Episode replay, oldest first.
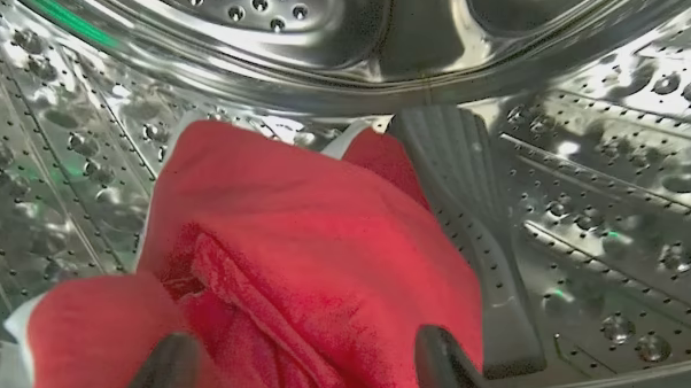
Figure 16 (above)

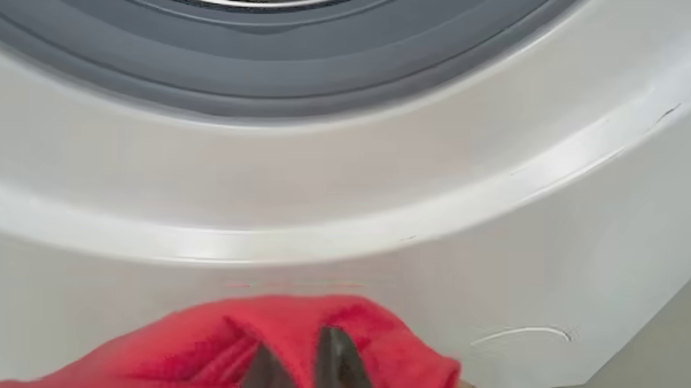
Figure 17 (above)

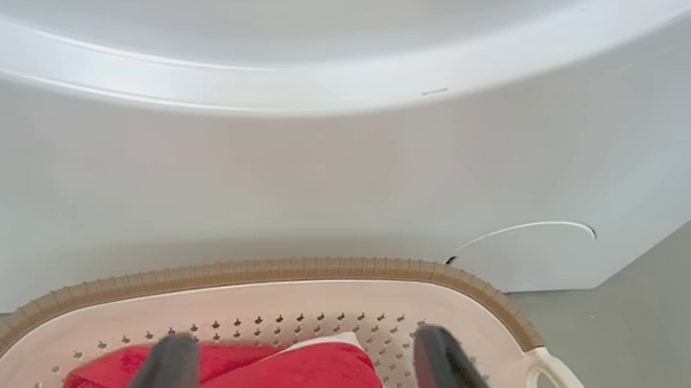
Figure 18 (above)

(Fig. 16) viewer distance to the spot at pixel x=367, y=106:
356 mm
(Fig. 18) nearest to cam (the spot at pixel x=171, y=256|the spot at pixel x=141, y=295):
the spot at pixel x=141, y=295
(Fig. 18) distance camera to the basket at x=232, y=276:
284 mm
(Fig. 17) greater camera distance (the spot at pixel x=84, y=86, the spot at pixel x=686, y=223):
the spot at pixel x=686, y=223
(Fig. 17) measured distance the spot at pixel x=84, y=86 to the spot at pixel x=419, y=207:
168 mm
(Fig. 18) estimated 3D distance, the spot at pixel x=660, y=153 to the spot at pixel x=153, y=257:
286 mm
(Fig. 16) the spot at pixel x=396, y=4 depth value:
326 mm
